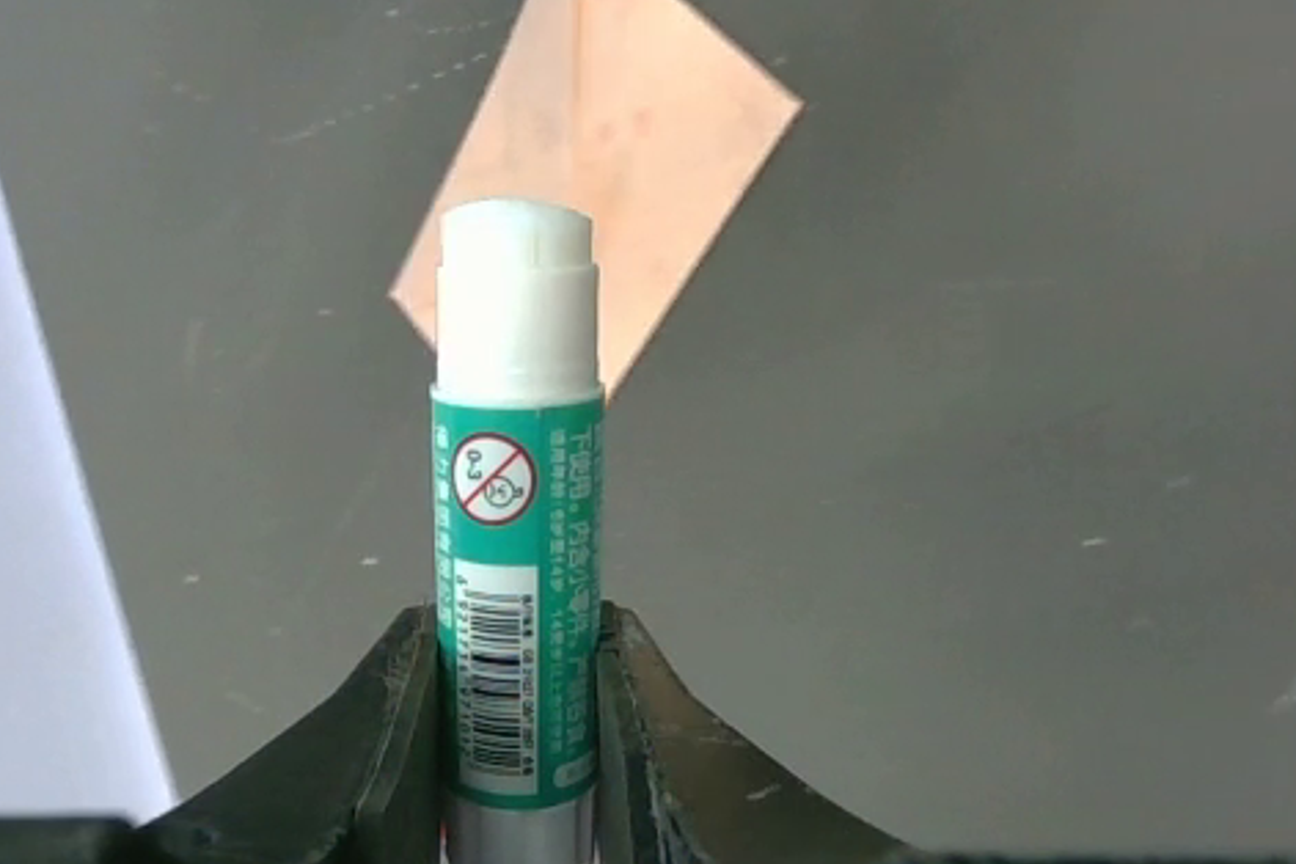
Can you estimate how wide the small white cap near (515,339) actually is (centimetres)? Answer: 1.7 centimetres
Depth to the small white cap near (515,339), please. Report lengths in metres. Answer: 0.113 metres
